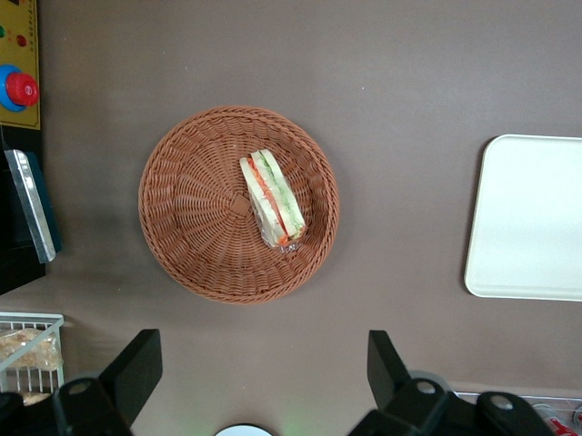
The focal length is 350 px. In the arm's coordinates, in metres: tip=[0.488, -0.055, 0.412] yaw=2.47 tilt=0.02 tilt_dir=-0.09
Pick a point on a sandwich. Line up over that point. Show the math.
Sandwich: at (272, 200)
Where the gripper would land: (287, 222)
Error right in the picture ≈ -0.021 m
Error up in the picture ≈ 0.026 m
Picture right, in the arm's axes = (cos(yaw), sin(yaw)) = (cos(2.47), sin(2.47)) = (-0.783, 0.622)
Picture up, in the arm's axes = (-sin(yaw), cos(yaw)) = (-0.622, -0.783)
Move = error right × picture right + error up × picture up = -0.021 × (-0.783, 0.622) + 0.026 × (-0.622, -0.783) = (0.000, -0.033) m
New position = tip + move = (0.488, -0.055) + (0.000, -0.033) = (0.488, -0.088) m
Distance to move = √(0.000² + (-0.033)²) = 0.033 m
Lined up before the move (within 0.02 m)? 0.033 ≥ 0.02, so no
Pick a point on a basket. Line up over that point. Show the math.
Basket: at (238, 203)
Where the gripper would land: (287, 222)
Error right in the picture ≈ -0.079 m
Error up in the picture ≈ 0.013 m
Picture right, in the arm's axes = (cos(yaw), sin(yaw)) = (cos(2.47), sin(2.47)) = (-0.783, 0.622)
Picture up, in the arm's axes = (-sin(yaw), cos(yaw)) = (-0.622, -0.783)
Move = error right × picture right + error up × picture up = -0.079 × (-0.783, 0.622) + 0.013 × (-0.622, -0.783) = (0.054, -0.059) m
New position = tip + move = (0.488, -0.055) + (0.054, -0.059) = (0.542, -0.114) m
Distance to move = √(0.054² + (-0.059)²) = 0.080 m
Lined up before the move (within 0.02 m)? 0.080 ≥ 0.02, so no
